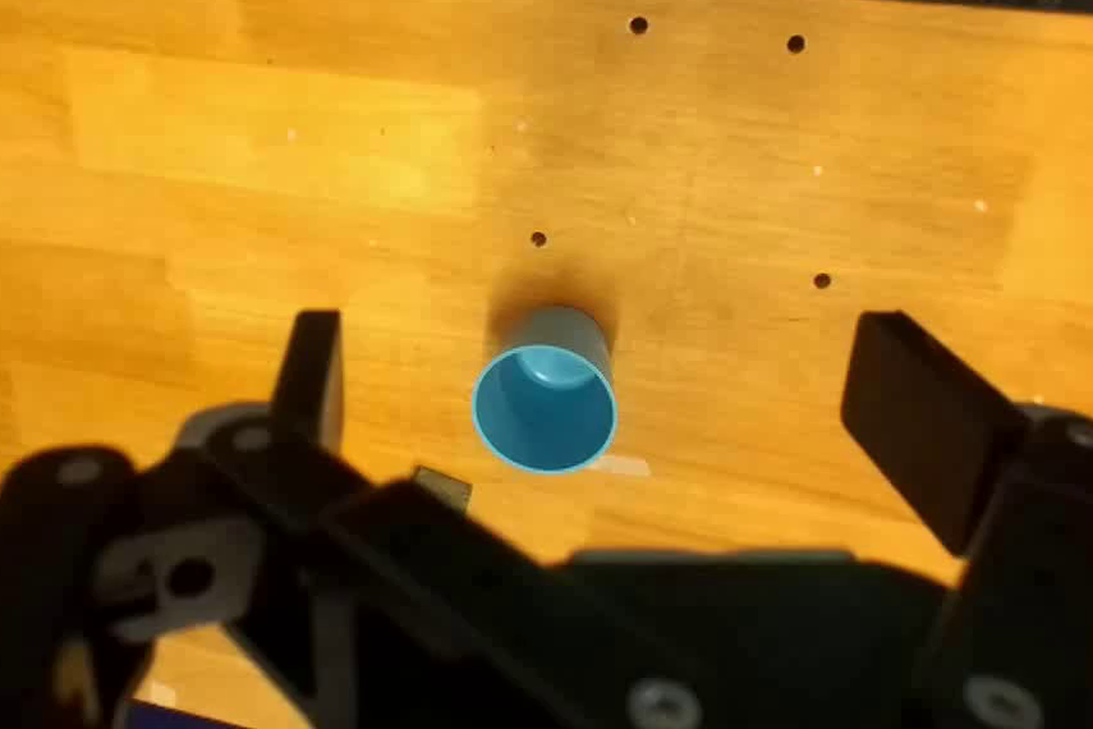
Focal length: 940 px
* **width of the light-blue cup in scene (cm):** 8.2
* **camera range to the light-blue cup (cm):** 58.1
